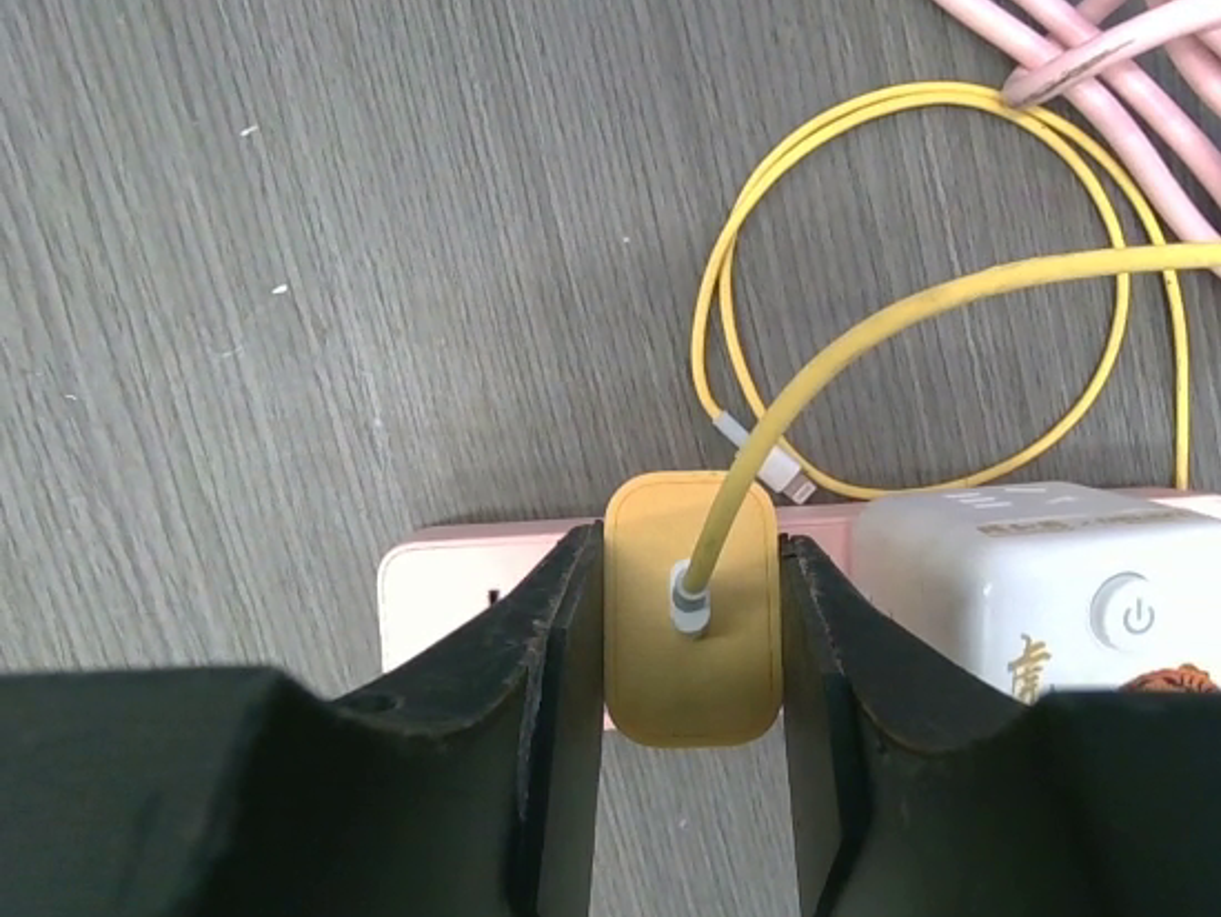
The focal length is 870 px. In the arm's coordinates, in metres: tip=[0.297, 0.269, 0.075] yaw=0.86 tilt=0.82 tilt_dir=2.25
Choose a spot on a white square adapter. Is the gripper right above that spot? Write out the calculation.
White square adapter: at (1044, 587)
Spot straight below the gripper: (697, 556)
Offset right in the image ≈ 0.052 m
Offset up in the image ≈ -0.002 m
Image right, in the arm's axes = (cos(yaw), sin(yaw)) = (cos(0.86), sin(0.86)) = (0.652, 0.758)
Image up, in the arm's axes = (-sin(yaw), cos(yaw)) = (-0.758, 0.652)
Move = offset right × image right + offset up × image up = 0.052 × (0.652, 0.758) + (-0.002) × (-0.758, 0.652) = (0.035, 0.038) m
Goal = tip + move = (0.297, 0.269) + (0.035, 0.038) = (0.332, 0.307) m
Length of the move = √(0.035² + 0.038²) = 0.052 m
Lined up (within 0.02 m)? 0.052 ≥ 0.02, so no
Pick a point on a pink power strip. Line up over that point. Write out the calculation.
Pink power strip: at (440, 576)
Spot straight below the gripper: (697, 556)
Offset right in the image ≈ -0.047 m
Offset up in the image ≈ -0.009 m
Image right, in the arm's axes = (cos(yaw), sin(yaw)) = (cos(0.86), sin(0.86)) = (0.652, 0.758)
Image up, in the arm's axes = (-sin(yaw), cos(yaw)) = (-0.758, 0.652)
Move = offset right × image right + offset up × image up = -0.047 × (0.652, 0.758) + (-0.009) × (-0.758, 0.652) = (-0.024, -0.041) m
Goal = tip + move = (0.297, 0.269) + (-0.024, -0.041) = (0.273, 0.228) m
Length of the move = √((-0.024)² + (-0.041)²) = 0.048 m
Already lined up (within 0.02 m)? 0.048 ≥ 0.02, so no
